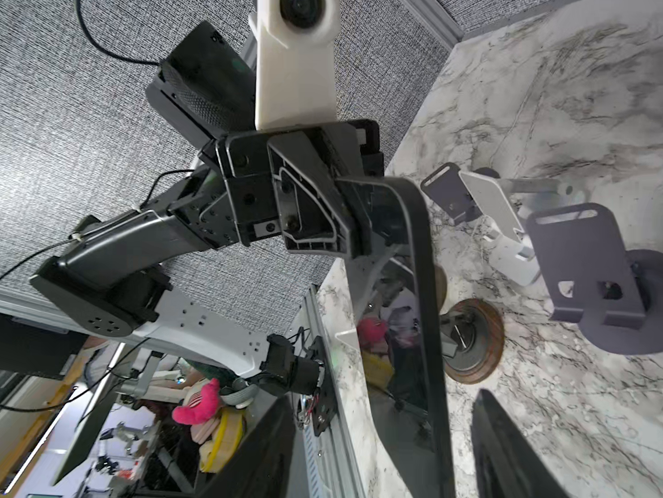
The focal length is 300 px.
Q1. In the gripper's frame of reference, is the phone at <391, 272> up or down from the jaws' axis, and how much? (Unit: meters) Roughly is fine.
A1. 0.03 m up

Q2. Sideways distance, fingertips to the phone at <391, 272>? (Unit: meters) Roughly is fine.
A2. 0.01 m to the right

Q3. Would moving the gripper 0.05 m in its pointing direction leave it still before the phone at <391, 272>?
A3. no

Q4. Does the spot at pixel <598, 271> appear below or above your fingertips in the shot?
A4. above

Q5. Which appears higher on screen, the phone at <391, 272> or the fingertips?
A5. the phone at <391, 272>

